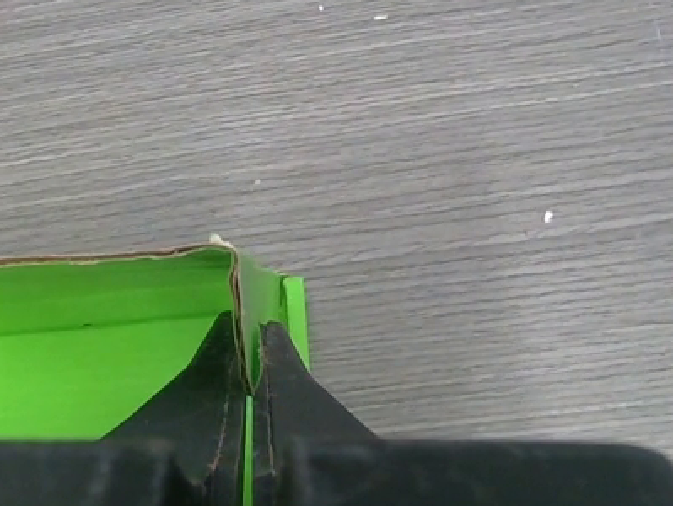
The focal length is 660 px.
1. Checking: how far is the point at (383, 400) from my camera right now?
19.7 centimeters
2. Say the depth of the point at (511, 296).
20.5 centimeters
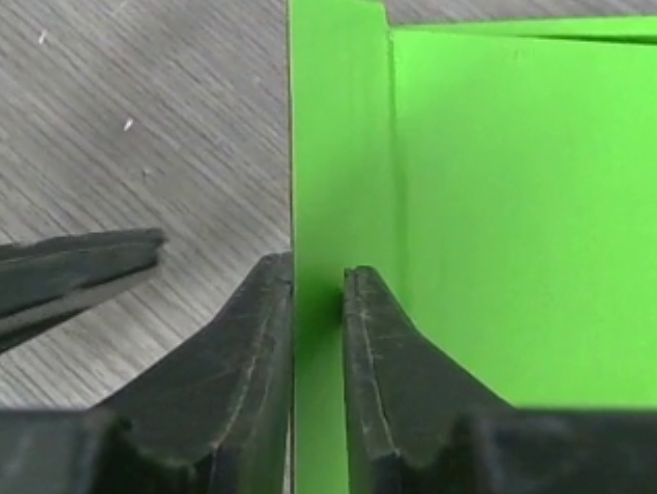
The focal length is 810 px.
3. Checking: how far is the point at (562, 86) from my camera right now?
18.3 centimeters
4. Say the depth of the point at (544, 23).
19.7 centimeters
